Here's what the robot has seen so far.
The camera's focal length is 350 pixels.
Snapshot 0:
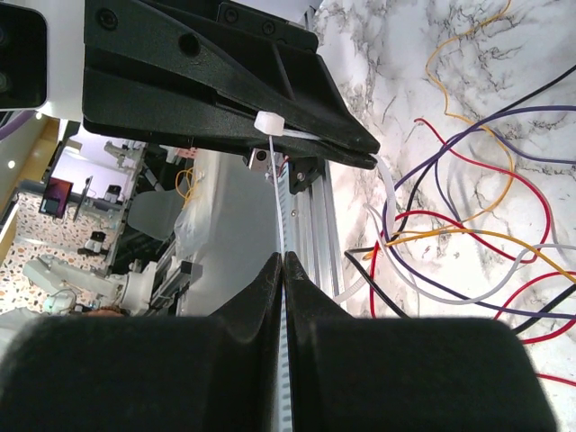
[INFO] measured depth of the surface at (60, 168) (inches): 134.5
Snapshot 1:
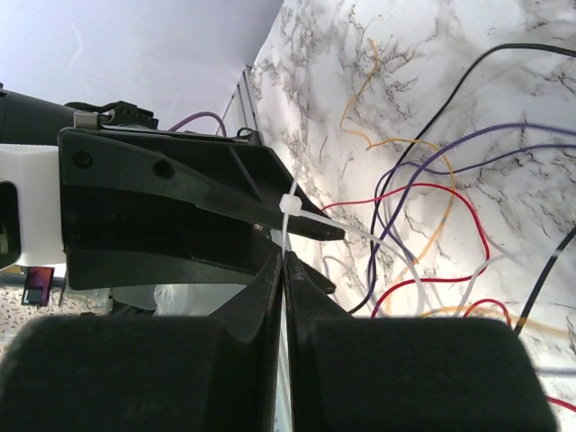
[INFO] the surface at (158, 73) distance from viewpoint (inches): 27.8
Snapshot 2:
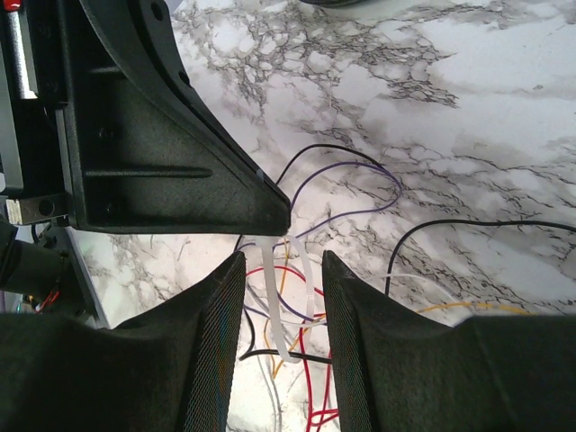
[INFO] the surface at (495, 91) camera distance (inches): 11.0
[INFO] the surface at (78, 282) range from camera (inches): 17.1
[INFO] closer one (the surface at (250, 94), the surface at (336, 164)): surface at (336, 164)
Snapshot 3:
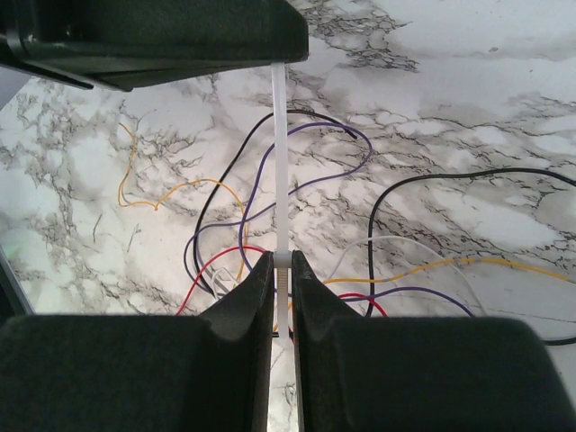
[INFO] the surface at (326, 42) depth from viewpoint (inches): 13.3
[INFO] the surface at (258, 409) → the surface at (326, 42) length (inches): 13.5
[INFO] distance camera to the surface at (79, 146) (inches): 16.8
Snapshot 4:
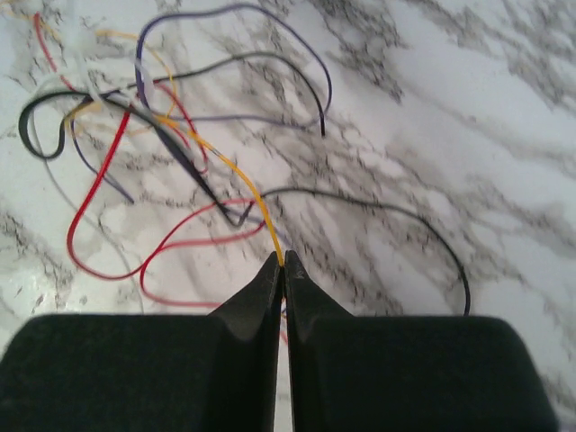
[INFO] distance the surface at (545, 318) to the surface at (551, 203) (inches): 3.3
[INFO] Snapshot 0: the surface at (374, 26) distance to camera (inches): 18.0
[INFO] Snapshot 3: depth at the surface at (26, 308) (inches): 13.9
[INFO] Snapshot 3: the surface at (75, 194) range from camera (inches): 15.5
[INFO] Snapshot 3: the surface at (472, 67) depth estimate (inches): 10.7
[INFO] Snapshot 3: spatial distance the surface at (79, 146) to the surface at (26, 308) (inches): 7.6
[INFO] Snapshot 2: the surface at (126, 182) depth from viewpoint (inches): 5.7
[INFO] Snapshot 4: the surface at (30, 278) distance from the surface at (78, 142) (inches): 3.8
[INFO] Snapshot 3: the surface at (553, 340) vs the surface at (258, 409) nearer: surface at (258, 409)
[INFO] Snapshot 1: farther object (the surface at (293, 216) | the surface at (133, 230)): surface at (133, 230)
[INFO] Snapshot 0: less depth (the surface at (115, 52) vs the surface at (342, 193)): surface at (115, 52)
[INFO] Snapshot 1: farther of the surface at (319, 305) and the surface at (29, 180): surface at (29, 180)
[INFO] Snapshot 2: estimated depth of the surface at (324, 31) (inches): 15.9
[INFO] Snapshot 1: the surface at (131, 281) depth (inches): 6.5
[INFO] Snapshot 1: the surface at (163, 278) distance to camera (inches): 6.4
